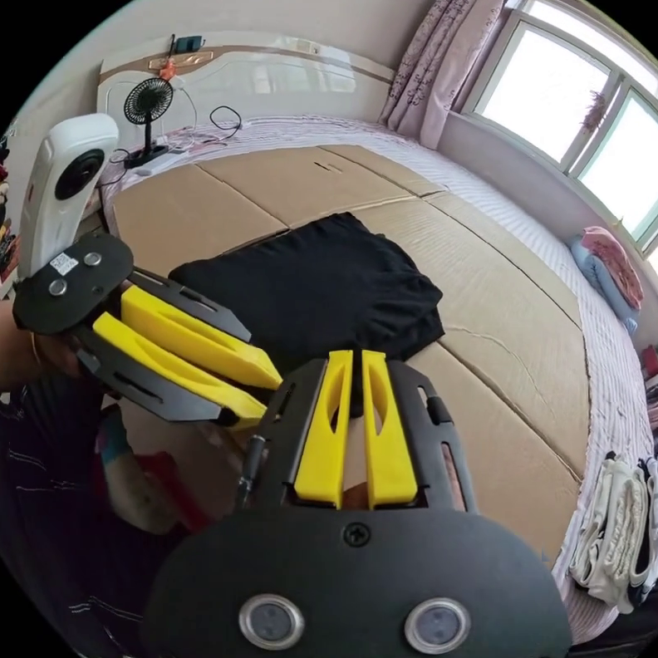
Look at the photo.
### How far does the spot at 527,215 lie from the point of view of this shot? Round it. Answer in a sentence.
It's 124 cm away.

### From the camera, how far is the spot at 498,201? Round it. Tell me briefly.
About 113 cm.

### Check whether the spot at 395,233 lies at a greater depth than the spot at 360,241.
yes

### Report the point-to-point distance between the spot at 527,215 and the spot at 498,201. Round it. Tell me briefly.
Estimated: 40 cm.

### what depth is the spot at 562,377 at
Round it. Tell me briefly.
Maybe 32 cm.

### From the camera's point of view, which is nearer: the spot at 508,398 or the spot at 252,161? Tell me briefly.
Closer: the spot at 508,398

